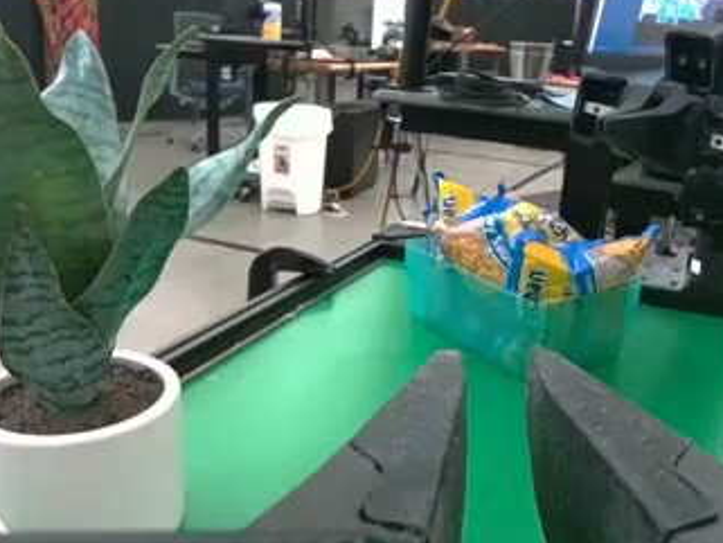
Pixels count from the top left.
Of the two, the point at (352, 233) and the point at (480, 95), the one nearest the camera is the point at (480, 95).
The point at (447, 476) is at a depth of 0.2 feet.
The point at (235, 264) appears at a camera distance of 11.4 feet.
